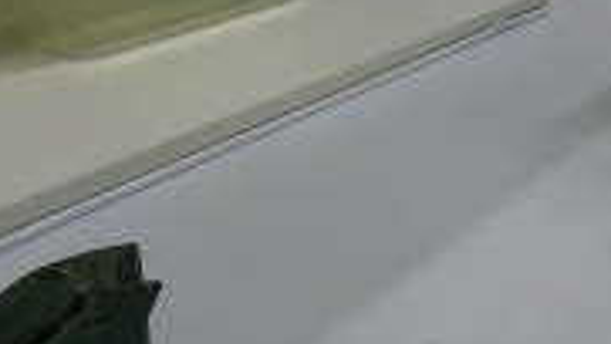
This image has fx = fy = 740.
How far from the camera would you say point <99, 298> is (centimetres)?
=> 8.1 centimetres
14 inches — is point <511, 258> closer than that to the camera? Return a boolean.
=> true
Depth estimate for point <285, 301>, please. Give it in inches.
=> 8.8 inches
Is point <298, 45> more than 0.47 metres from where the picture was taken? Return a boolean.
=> false
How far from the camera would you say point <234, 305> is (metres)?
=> 0.220 metres
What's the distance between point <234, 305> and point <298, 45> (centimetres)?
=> 14.2 centimetres
